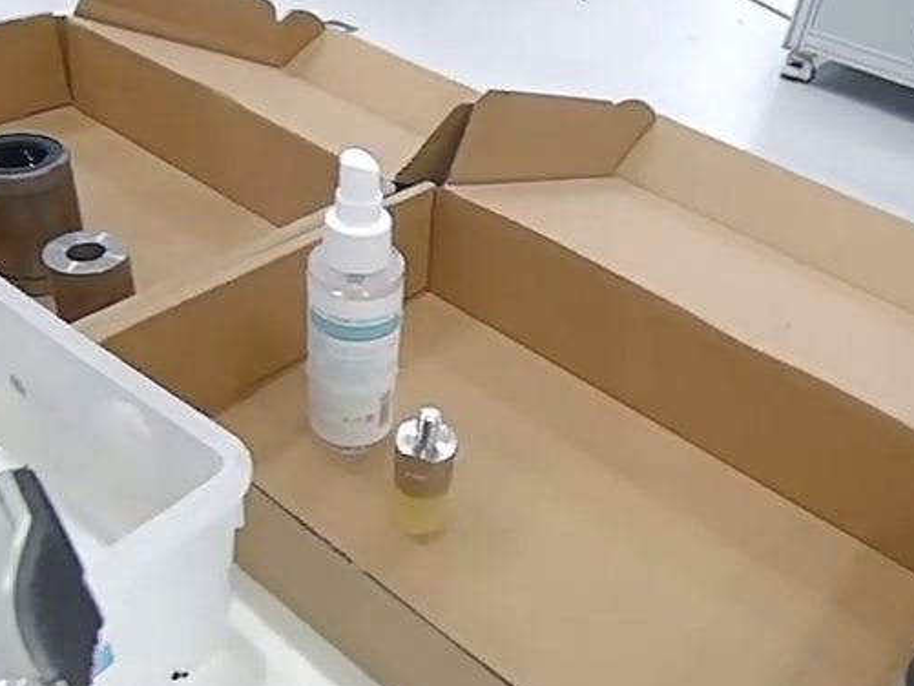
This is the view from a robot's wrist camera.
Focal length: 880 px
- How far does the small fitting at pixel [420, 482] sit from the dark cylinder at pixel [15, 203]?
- The distance is about 25.4 centimeters.
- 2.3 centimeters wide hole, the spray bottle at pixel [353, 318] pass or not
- no
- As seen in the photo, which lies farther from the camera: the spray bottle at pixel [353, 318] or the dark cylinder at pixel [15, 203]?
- The dark cylinder is the farther one.
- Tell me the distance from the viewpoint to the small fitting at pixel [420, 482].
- Around 36.0 centimeters.
